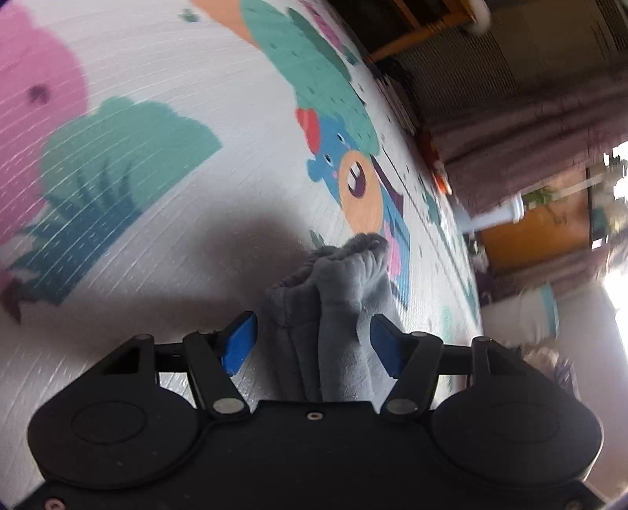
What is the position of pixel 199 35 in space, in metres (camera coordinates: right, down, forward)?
(-0.108, -0.203, 0.198)

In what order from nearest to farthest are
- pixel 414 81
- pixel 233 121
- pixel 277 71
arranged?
pixel 233 121 < pixel 277 71 < pixel 414 81

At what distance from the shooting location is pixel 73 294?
9.0cm

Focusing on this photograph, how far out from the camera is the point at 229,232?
17.6 cm

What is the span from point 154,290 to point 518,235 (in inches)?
77.88

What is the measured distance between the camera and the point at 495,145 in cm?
78.2

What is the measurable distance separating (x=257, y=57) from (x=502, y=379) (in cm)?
34.6

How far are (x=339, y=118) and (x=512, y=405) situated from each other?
1.400 ft

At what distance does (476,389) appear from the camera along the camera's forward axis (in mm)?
61

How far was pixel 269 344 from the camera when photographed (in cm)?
17.0

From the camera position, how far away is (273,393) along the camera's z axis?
0.161 m

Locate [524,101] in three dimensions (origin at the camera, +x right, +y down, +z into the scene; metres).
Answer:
(0.721, -0.529, 0.717)

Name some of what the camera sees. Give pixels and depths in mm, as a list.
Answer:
- wooden door (542, 232): 1469 mm
- curtain (530, 130): 698 mm
- bunched grey cuffs (342, 275): 157 mm

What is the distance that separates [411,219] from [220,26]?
46.7cm

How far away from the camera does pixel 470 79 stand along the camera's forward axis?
0.996 meters

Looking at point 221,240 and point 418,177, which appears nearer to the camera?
point 221,240

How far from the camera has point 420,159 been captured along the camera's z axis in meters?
0.917

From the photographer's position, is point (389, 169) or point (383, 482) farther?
point (389, 169)
